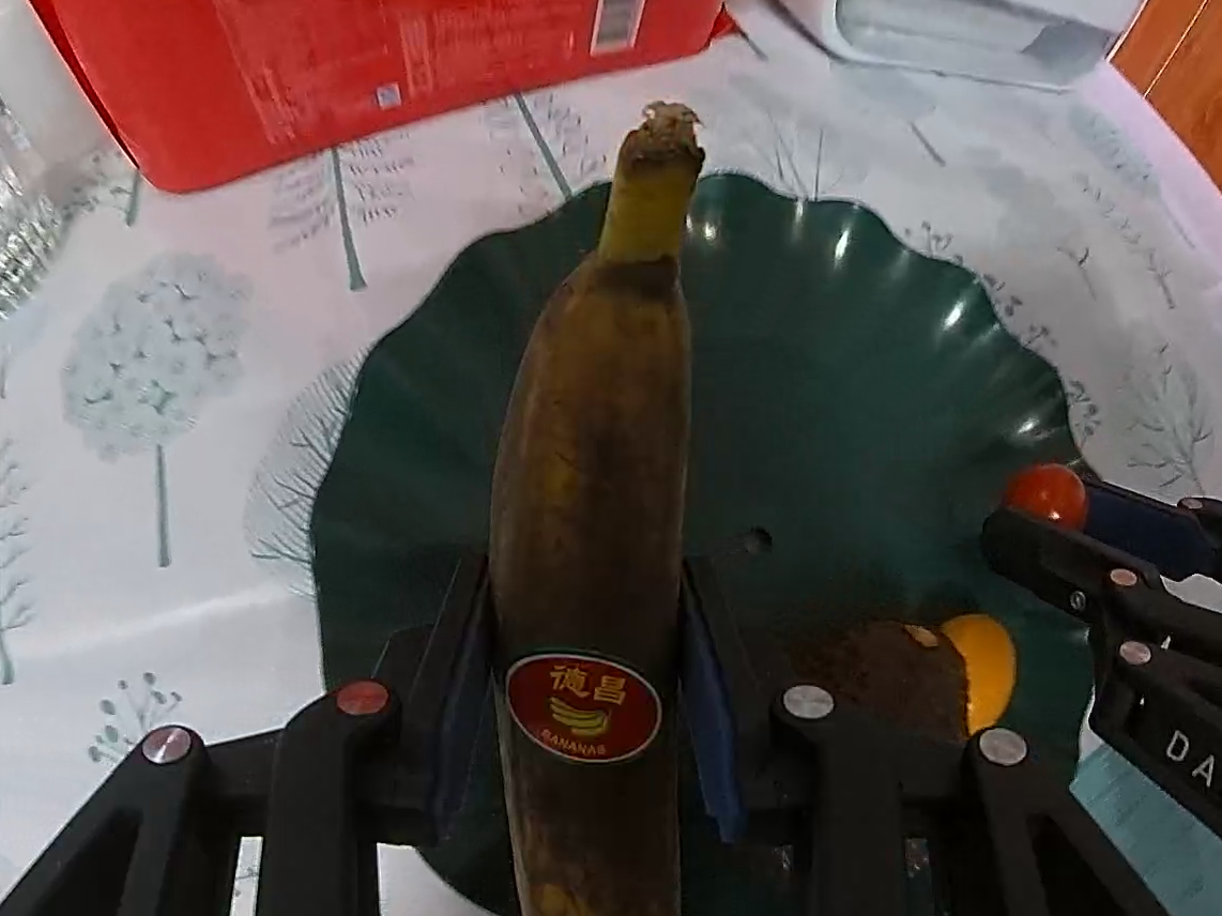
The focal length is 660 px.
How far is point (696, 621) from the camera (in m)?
0.094
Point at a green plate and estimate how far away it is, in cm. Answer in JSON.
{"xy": [866, 407], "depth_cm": 20.1}
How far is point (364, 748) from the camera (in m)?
0.067
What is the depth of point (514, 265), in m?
0.199
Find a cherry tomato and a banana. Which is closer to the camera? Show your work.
Cherry tomato: at (1044, 489), depth ≈ 14.3 cm
Banana: at (586, 523), depth ≈ 9.3 cm
Comparison: 9.3 < 14.3
Closer: banana
